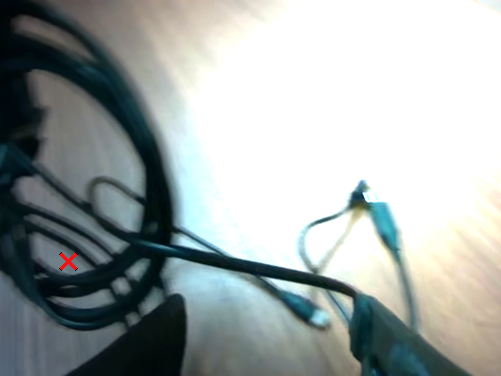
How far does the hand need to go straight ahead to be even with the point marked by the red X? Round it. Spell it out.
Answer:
eleven centimetres
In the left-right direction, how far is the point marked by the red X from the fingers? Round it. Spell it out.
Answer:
fourteen centimetres to the left
